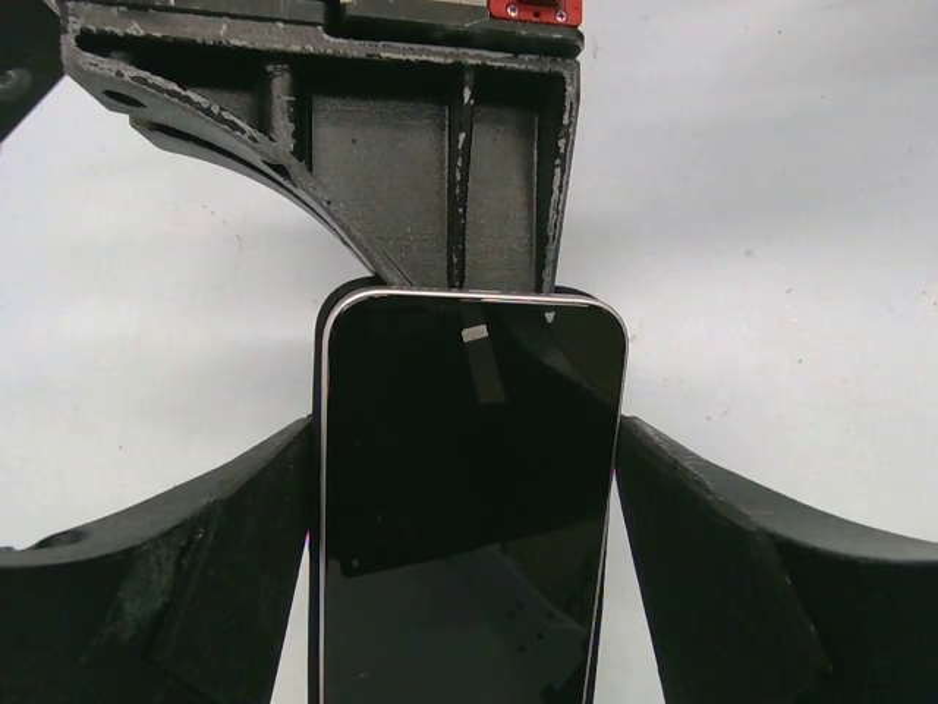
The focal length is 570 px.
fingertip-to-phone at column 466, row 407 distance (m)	0.018
